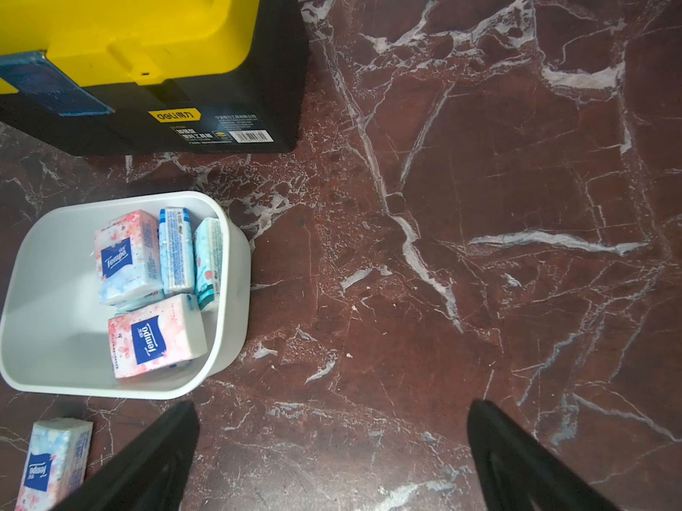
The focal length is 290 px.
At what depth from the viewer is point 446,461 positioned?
0.771 ft

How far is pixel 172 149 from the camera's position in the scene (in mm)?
334

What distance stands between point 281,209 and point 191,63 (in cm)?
14.7

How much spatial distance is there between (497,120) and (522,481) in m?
0.293

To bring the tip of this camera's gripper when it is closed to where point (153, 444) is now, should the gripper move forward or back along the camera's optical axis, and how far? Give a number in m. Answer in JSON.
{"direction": "back", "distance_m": 0.023}

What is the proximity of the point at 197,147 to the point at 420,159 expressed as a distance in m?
0.246

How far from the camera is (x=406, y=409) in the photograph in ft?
0.812

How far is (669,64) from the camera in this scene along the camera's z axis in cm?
26.3

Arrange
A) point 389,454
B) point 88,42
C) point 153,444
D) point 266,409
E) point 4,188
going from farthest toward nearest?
1. point 4,188
2. point 266,409
3. point 389,454
4. point 88,42
5. point 153,444

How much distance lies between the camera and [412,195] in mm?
284

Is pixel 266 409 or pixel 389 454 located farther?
pixel 266 409

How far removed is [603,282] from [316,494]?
288 mm

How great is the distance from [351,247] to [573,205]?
0.195m

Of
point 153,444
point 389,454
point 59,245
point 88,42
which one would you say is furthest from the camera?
point 59,245

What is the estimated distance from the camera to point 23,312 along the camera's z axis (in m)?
0.283

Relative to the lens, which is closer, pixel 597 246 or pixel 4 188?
pixel 597 246

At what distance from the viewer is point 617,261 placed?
0.788 ft

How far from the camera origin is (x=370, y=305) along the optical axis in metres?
0.271

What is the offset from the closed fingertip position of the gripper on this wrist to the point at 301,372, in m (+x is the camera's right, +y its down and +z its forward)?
(-0.035, 0.053, 0.175)

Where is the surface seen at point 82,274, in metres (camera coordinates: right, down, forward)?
(-0.311, 0.022, 0.334)

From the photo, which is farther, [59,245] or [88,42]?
[59,245]

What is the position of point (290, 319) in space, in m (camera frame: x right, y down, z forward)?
(-0.051, 0.058, 0.283)

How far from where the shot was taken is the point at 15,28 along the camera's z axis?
0.187m

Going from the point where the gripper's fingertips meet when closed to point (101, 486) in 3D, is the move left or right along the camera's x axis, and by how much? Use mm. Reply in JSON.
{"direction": "left", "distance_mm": 48}

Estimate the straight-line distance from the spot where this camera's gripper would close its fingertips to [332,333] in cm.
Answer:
17.7

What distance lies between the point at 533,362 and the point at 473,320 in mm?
51

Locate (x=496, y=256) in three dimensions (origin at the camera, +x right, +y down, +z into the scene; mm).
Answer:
(136, 1, 258)
